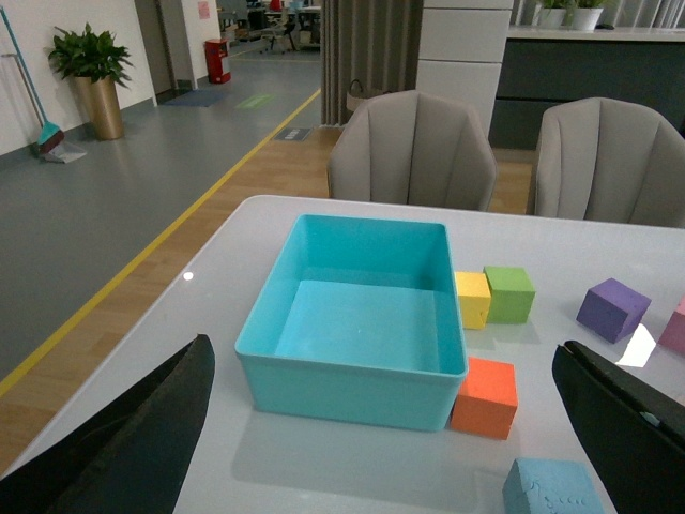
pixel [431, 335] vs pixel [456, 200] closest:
pixel [431, 335]
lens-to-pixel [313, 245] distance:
712 millimeters
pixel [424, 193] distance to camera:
1092 millimeters
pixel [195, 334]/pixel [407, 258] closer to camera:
pixel [195, 334]
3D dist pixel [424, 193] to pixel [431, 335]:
577 millimeters
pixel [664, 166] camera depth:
1020 millimeters
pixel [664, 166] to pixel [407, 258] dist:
779 millimeters
